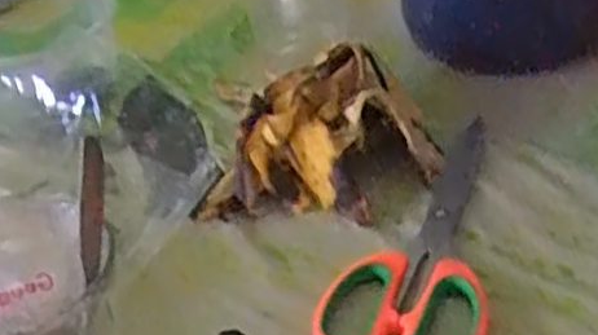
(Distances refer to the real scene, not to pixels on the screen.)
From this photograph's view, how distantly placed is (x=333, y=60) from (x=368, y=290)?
16.4 cm

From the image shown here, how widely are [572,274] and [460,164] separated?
0.348ft

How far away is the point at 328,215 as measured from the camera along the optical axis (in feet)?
1.607

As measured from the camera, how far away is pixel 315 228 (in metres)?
0.485

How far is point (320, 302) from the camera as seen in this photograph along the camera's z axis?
0.437 meters

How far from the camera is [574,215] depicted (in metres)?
0.481

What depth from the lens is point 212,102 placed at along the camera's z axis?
61.4 centimetres

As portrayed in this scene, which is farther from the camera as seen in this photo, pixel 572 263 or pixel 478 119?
pixel 478 119

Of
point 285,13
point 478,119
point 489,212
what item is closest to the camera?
point 489,212

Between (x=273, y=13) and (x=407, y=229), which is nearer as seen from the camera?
(x=407, y=229)

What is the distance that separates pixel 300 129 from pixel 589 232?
166 mm

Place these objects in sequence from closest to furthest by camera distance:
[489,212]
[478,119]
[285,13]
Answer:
[489,212] → [478,119] → [285,13]

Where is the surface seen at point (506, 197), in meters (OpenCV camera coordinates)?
(0.114, 0.016, 0.497)

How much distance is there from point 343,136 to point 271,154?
0.156 ft

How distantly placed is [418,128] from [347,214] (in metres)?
0.080

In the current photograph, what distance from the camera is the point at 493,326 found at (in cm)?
41.3

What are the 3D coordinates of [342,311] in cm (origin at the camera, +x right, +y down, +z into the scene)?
(2.0, 6.7, 42.9)

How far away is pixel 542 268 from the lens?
0.444 metres

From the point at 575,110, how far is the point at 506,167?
0.251 ft

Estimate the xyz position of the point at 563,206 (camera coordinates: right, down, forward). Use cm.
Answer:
(14.2, 2.1, 48.7)

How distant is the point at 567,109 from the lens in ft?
1.855

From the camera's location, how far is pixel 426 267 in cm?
44.6

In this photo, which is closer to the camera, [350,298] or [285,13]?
[350,298]
